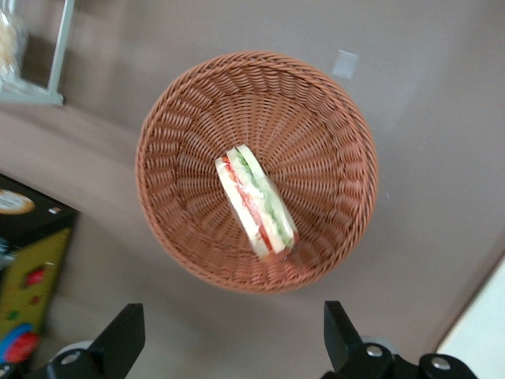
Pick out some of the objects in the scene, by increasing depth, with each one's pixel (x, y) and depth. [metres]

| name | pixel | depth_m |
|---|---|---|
| wrapped sandwich | [271, 230] | 0.319 |
| black and yellow box | [35, 228] | 0.388 |
| brown wicker basket | [309, 136] | 0.392 |
| white board | [477, 338] | 0.431 |

